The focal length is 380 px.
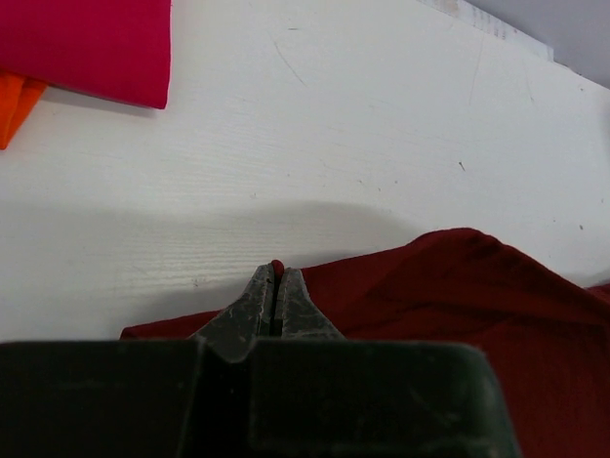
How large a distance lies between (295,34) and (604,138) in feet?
1.577

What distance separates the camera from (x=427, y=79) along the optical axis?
1.213ft

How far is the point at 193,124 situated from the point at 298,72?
9.8 centimetres

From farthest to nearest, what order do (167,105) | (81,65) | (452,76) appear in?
(452,76), (167,105), (81,65)

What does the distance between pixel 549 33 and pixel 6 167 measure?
615 millimetres

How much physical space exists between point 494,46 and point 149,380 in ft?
1.696

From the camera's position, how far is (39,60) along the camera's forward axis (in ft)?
0.590

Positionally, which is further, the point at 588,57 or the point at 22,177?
the point at 588,57

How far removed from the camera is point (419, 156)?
0.342 metres

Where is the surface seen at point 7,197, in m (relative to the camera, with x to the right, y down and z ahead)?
(-0.150, -0.016, 0.187)

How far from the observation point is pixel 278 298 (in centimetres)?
11.1

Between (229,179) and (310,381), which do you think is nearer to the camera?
(310,381)

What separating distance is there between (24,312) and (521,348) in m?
0.377

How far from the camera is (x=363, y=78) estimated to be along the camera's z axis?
0.328 m

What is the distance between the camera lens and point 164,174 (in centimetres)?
22.9

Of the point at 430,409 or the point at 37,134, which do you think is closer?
the point at 430,409

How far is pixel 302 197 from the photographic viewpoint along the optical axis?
10.77 inches

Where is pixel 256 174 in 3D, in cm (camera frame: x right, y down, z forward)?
(-3.3, -3.7, 26.0)

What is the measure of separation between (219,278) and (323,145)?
5.08 inches

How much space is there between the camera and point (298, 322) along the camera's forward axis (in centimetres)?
9.1

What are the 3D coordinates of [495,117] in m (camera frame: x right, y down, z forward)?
(0.203, -0.119, 0.414)

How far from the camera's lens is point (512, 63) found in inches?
17.81

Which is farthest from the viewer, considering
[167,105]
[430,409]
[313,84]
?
[313,84]
